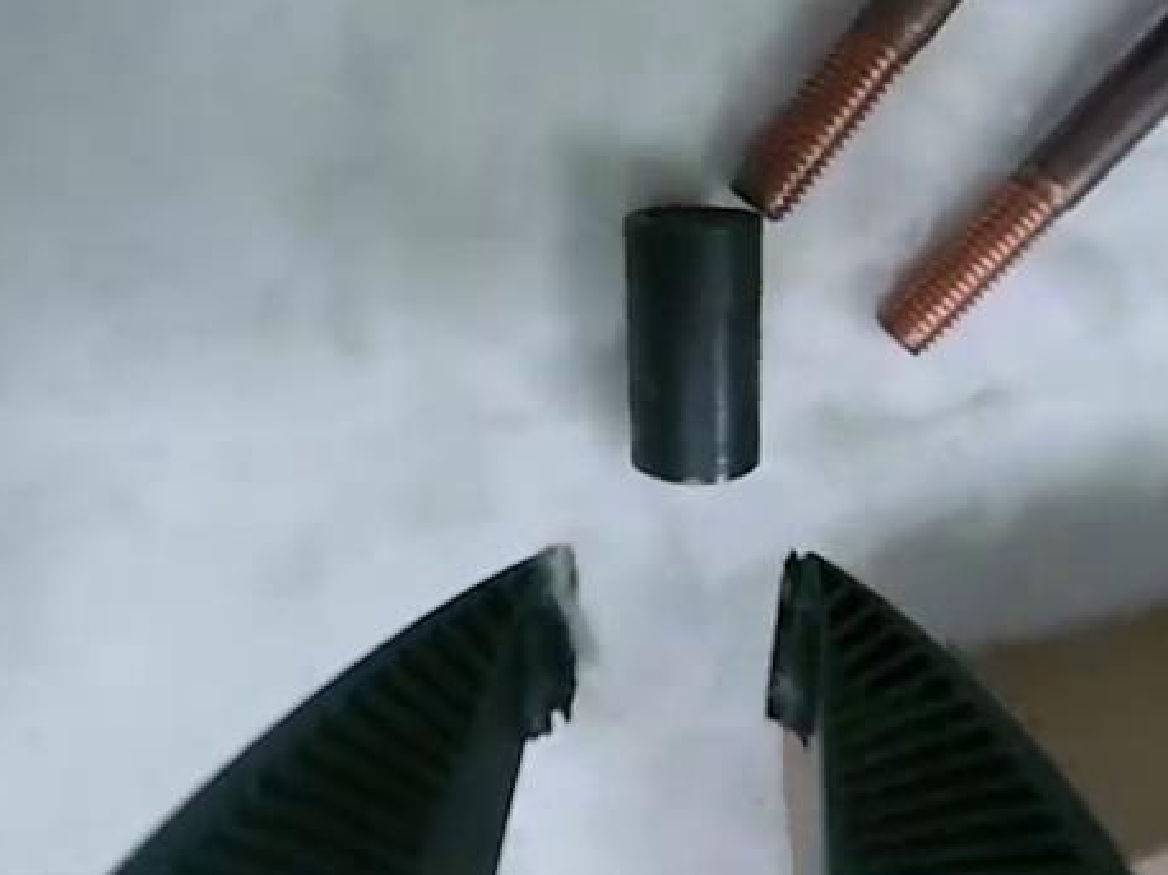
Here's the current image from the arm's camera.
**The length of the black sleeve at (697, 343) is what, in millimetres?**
37 mm.

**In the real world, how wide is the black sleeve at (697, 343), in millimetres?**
18 mm.

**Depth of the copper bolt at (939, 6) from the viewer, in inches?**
6.1 in.

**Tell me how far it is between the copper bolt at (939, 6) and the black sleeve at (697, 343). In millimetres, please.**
56 mm.

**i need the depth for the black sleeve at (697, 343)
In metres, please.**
0.151 m.

